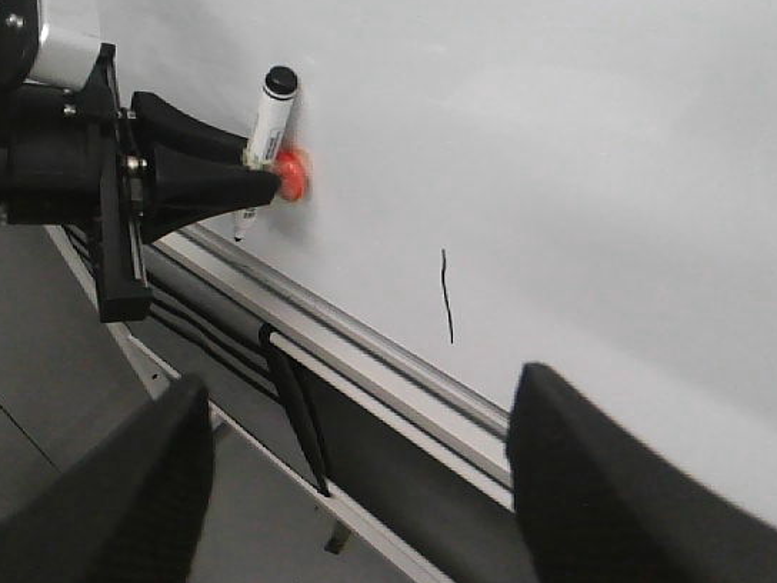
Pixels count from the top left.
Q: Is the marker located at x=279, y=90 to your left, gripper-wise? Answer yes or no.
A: yes
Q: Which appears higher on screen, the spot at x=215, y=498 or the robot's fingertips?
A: The robot's fingertips are higher in the image.
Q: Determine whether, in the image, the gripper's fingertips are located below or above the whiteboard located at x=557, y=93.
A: In the image, the gripper's fingertips are below the whiteboard located at x=557, y=93.
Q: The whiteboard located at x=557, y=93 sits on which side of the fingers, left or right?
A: Looks like right.
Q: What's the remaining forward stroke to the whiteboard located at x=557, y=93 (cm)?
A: About 13.1 centimetres, forward only.
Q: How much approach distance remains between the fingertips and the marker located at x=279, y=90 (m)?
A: Around 0.227 metres forward.
